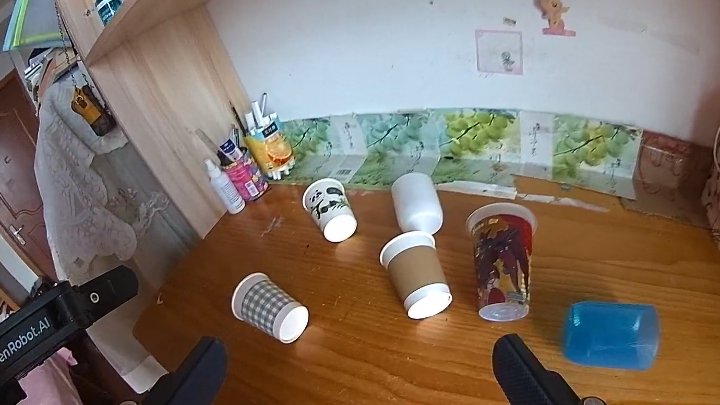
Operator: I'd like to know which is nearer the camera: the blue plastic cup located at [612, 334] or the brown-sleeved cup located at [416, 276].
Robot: blue plastic cup
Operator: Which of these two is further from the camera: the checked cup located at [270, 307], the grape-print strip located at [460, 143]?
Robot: grape-print strip
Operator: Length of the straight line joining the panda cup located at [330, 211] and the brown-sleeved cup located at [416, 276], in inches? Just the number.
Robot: 7.4
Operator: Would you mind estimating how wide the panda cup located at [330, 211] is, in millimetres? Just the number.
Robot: 62
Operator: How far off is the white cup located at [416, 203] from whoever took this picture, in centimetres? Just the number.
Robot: 43.9
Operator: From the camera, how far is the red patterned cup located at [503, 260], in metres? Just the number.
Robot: 0.315
